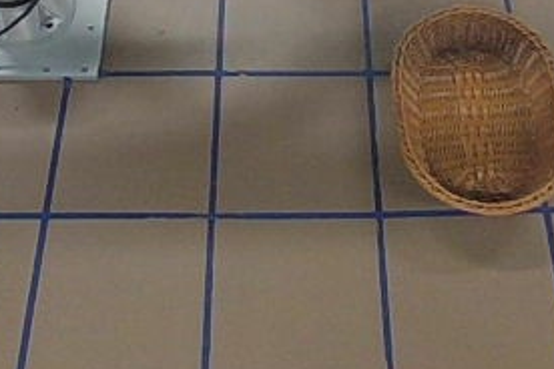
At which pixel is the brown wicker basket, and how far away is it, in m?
(484, 109), 1.119 m
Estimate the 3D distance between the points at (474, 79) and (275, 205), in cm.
36.7
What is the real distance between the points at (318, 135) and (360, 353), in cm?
32.5
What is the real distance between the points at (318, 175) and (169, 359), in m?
0.329
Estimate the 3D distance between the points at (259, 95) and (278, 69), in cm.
5.5
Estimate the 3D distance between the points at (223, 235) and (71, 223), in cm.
21.9
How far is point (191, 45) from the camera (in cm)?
121.0
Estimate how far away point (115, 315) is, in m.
0.996
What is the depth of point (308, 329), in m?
0.981
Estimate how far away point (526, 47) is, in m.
1.133
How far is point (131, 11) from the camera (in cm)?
124.7
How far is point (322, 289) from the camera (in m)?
1.007
